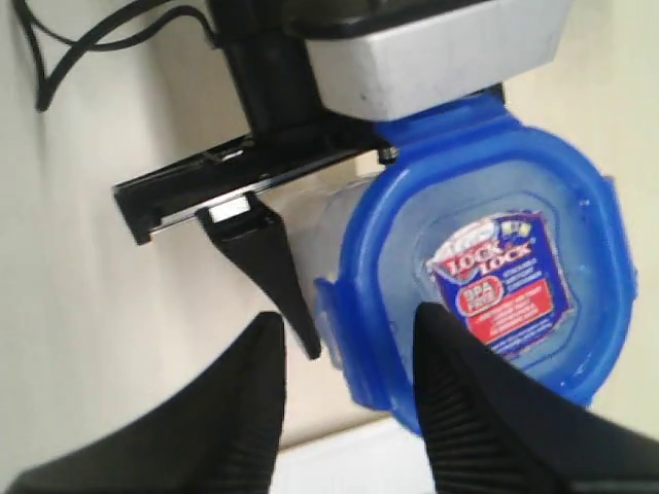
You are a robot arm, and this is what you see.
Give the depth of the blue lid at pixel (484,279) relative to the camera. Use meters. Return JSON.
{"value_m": 0.139}

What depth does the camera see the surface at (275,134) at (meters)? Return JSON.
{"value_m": 0.160}

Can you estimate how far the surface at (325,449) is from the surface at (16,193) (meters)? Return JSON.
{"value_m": 0.216}

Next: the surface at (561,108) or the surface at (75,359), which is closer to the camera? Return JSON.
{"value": "surface at (75,359)"}

